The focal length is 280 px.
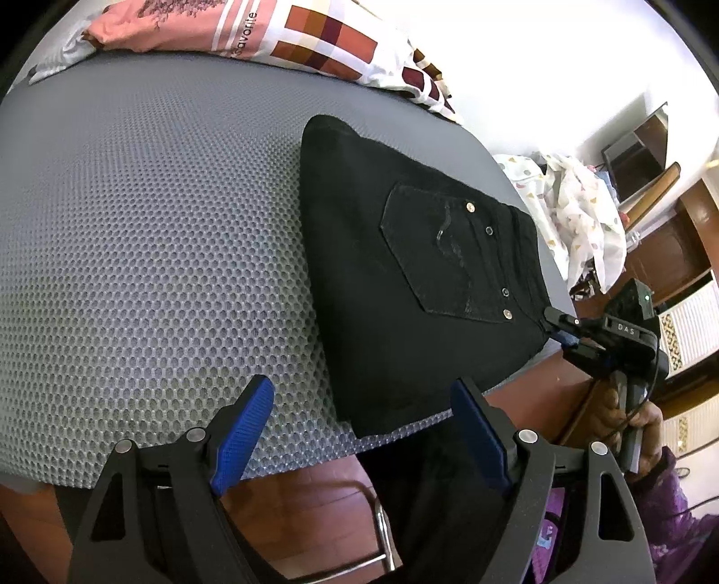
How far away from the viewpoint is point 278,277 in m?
0.16

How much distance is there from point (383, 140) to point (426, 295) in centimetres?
25.1

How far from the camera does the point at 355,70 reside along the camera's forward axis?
13.34 inches

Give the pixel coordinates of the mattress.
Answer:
(157,225)

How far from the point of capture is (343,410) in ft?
0.46

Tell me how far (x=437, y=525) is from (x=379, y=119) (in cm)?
50.0

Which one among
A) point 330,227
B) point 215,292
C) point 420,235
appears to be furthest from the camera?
point 420,235

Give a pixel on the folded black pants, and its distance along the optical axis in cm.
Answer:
[405,288], 16.8 cm

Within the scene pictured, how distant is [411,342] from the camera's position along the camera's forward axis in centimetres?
15.5

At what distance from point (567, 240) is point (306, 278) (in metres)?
0.97

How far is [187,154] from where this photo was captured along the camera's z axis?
16.3 centimetres

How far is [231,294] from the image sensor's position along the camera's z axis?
0.475 feet

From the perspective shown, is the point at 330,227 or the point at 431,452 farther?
the point at 431,452

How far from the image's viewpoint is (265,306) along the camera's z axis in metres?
0.15

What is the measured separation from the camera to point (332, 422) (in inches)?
5.71

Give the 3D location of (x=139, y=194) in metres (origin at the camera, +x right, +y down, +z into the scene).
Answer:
(-0.151, -0.074, 0.132)

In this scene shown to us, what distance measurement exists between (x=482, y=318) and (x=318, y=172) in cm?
16.0

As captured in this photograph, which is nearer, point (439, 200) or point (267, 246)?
point (267, 246)

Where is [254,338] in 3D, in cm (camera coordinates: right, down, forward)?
(-5.8, 1.9, 14.1)
